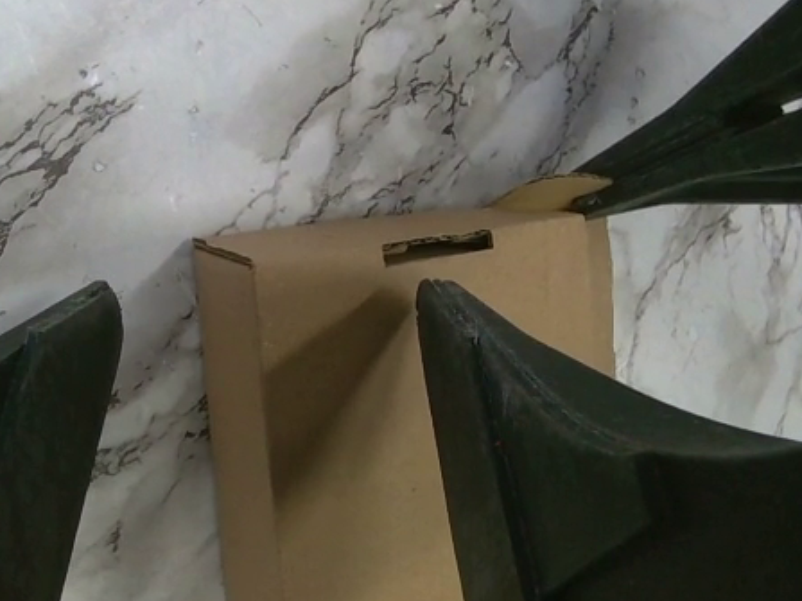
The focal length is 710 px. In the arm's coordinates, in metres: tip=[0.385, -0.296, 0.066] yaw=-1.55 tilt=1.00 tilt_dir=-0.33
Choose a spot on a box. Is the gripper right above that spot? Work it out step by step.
Box: at (329, 487)
Spot straight below the gripper: (268, 297)
Error right in the image ≈ 0.012 m
Error up in the image ≈ -0.040 m
Image right, in the arm's axes = (cos(yaw), sin(yaw)) = (cos(-1.55), sin(-1.55)) = (0.021, -1.000)
Image up, in the arm's axes = (-sin(yaw), cos(yaw)) = (1.000, 0.021)
Move = error right × image right + error up × image up = 0.012 × (0.021, -1.000) + (-0.040) × (1.000, 0.021) = (-0.040, -0.013) m
Target = tip + move = (0.385, -0.296) + (-0.040, -0.013) = (0.345, -0.309) m
Length of the move = √((-0.040)² + (-0.013)²) = 0.042 m
Lined up (within 0.02 m)? 0.042 ≥ 0.02, so no
